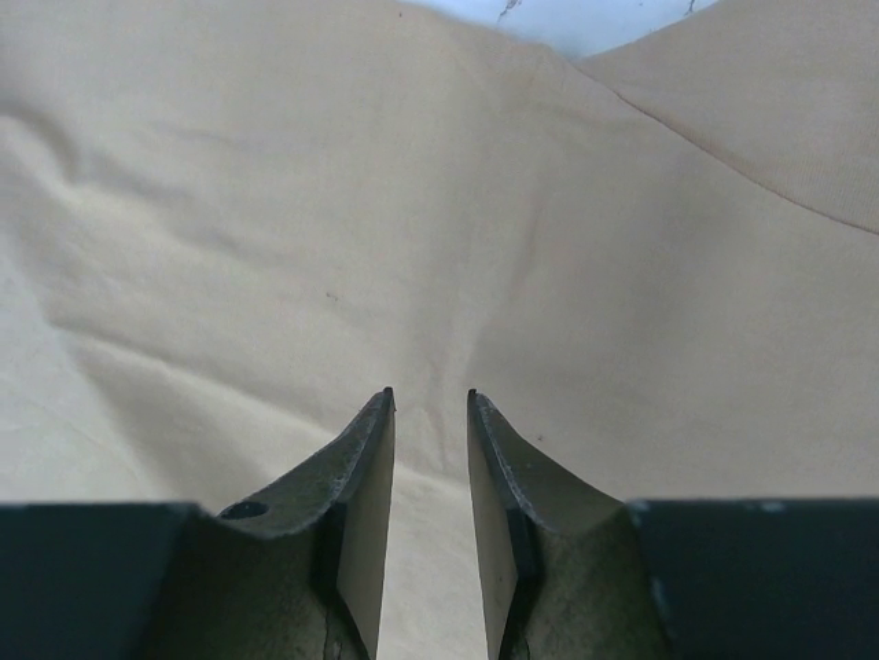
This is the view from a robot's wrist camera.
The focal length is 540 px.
the tan cloth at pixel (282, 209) depth: 20 cm.
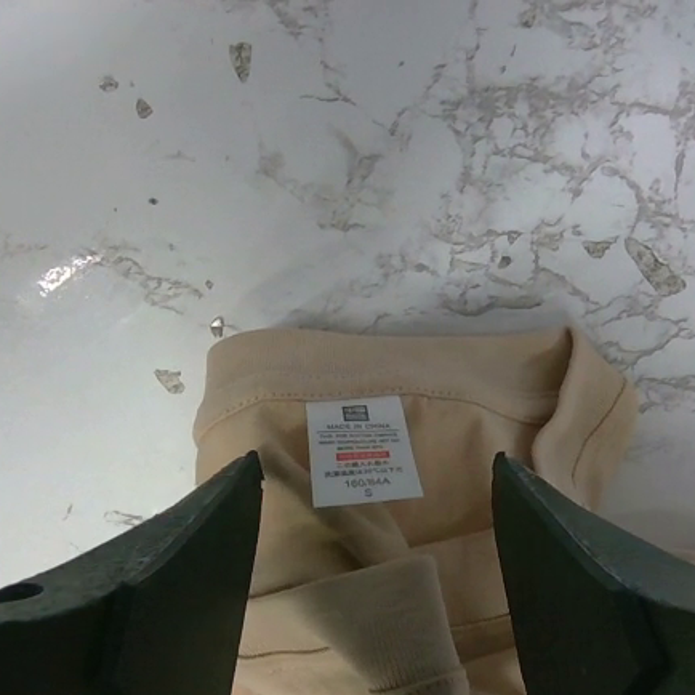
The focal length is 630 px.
the tan cloth at pixel (380, 663) depth: 15 cm.
